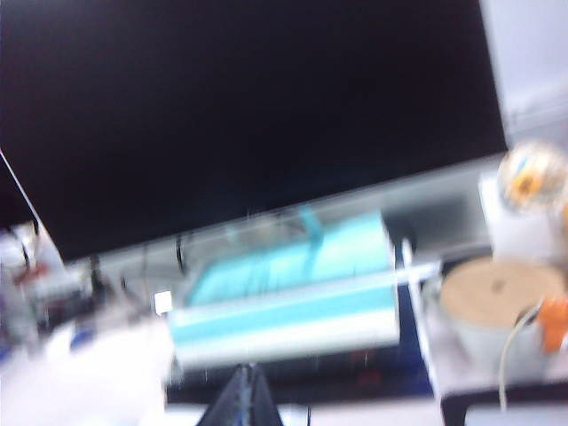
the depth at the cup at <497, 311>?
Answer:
35.2 centimeters
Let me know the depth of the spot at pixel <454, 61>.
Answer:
38.3 centimeters
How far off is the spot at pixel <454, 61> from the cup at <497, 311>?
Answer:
23.2 centimeters
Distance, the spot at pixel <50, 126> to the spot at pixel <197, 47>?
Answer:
19.1 centimeters
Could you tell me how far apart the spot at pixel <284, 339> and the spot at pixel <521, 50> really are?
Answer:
50.7 centimeters
